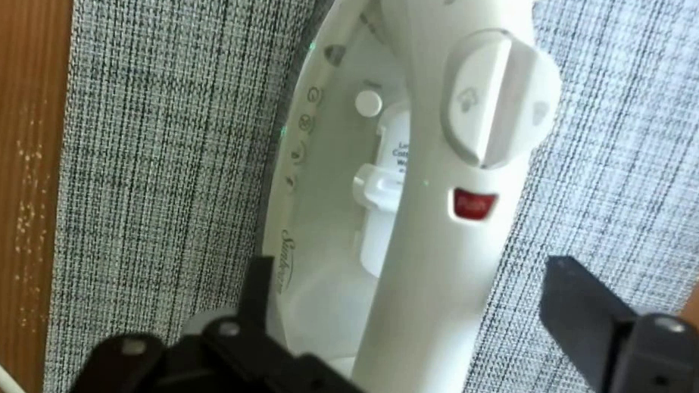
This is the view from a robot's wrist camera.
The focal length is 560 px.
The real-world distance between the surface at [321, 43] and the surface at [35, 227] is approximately 7 inches.
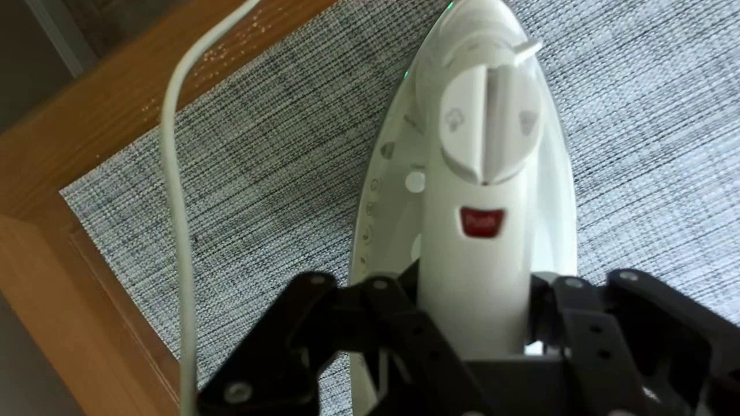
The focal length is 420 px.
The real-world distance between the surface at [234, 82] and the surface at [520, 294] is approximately 9 inches.
